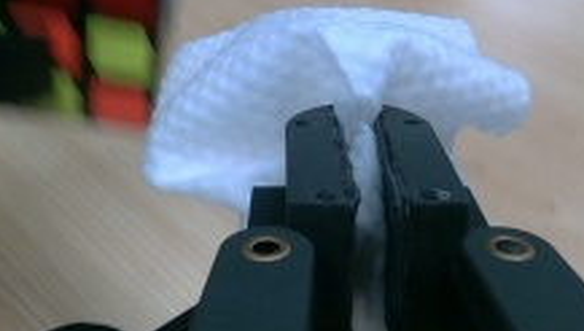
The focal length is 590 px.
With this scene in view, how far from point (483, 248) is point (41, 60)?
121 mm

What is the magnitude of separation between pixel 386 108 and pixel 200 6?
1.222 ft

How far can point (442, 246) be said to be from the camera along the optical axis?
75 mm

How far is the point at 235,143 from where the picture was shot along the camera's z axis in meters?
0.12

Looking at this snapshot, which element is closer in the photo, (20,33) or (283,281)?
(283,281)

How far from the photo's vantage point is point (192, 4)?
1.484ft

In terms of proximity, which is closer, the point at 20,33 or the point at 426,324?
the point at 426,324

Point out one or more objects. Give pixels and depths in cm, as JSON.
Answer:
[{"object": "crumpled white paper tissue", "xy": [329, 84], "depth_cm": 10.9}]

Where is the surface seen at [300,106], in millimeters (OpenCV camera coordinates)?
(2, -12, 113)

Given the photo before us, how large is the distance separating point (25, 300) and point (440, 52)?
22.2cm

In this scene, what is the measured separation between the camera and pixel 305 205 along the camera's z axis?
74 mm

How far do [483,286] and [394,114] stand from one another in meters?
0.04

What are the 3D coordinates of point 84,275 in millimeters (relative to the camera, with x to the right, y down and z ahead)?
(-95, 50, 274)

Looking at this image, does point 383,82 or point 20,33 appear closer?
point 383,82

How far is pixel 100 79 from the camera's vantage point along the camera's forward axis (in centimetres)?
15.5

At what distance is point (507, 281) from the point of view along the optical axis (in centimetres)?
6.4

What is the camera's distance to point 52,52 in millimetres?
147

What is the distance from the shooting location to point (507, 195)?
30.5cm
